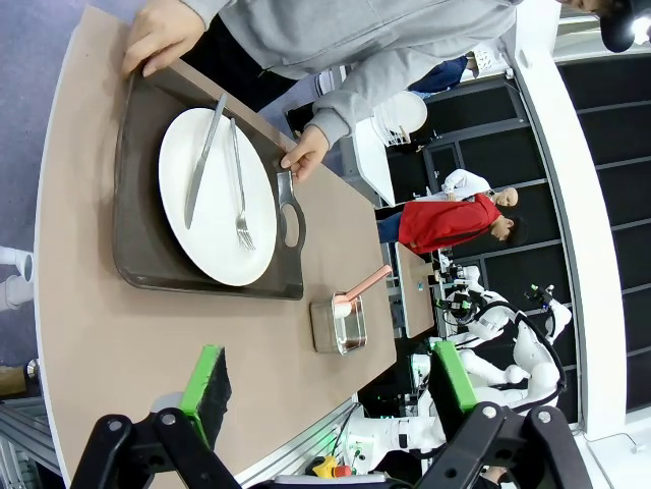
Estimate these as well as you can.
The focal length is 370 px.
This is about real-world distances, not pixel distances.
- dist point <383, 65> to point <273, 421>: 0.684 meters.
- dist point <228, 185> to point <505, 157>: 4.737 meters.
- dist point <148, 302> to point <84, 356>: 0.101 meters.
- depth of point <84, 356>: 0.281 meters.
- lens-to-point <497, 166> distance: 4.420 meters.
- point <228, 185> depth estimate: 0.524 meters.
